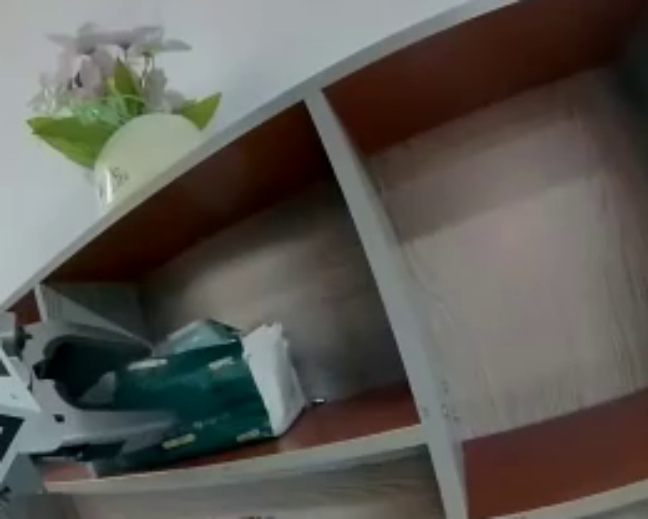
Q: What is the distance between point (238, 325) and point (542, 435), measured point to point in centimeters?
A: ~30 centimetres
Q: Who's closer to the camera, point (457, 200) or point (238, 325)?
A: Should be point (457, 200).
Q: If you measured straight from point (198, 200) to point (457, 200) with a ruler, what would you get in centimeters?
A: Around 22 centimetres.
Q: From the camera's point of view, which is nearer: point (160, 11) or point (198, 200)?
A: That would be point (198, 200).
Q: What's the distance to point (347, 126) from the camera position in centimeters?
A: I'd say 29 centimetres.
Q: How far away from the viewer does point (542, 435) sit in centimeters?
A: Estimated at 26 centimetres.
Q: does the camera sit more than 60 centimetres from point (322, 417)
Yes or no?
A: No
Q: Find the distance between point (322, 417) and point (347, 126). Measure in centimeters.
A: The distance is about 23 centimetres.
